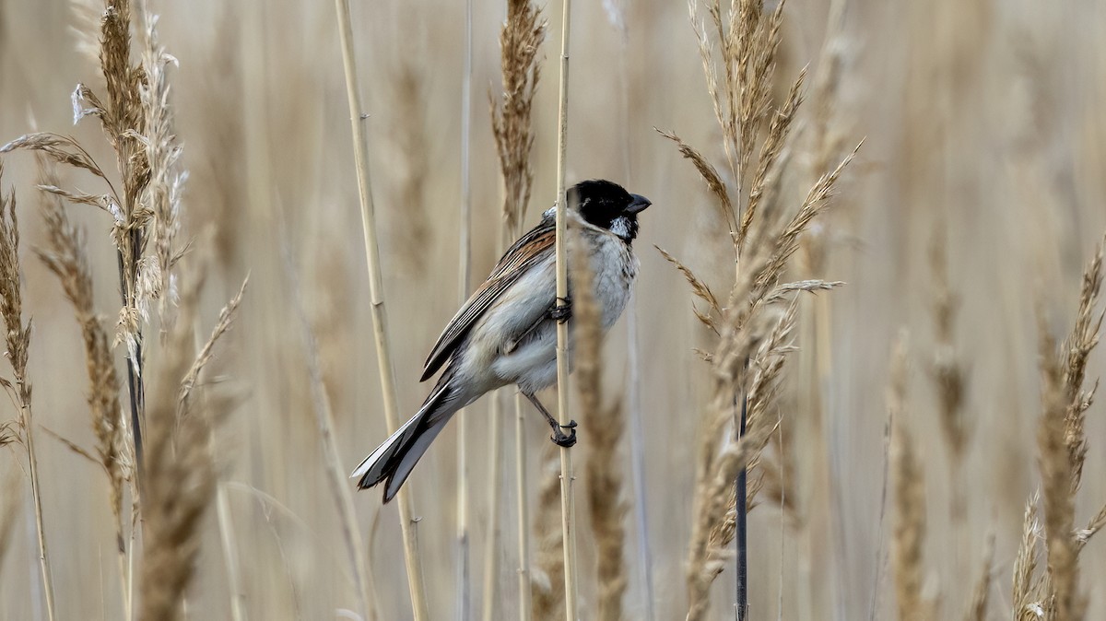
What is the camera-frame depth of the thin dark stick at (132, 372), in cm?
615.2
